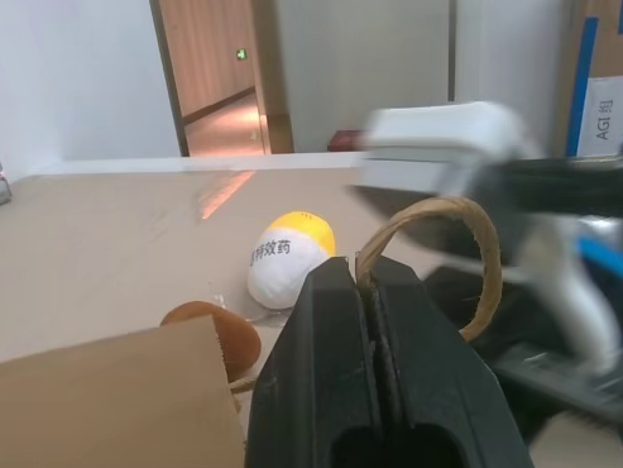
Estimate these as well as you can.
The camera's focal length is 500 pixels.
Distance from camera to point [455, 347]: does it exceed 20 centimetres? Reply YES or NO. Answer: NO.
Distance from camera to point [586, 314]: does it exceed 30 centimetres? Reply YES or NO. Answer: NO.
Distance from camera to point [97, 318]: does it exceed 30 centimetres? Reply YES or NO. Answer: YES.
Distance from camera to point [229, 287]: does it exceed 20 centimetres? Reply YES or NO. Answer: YES.
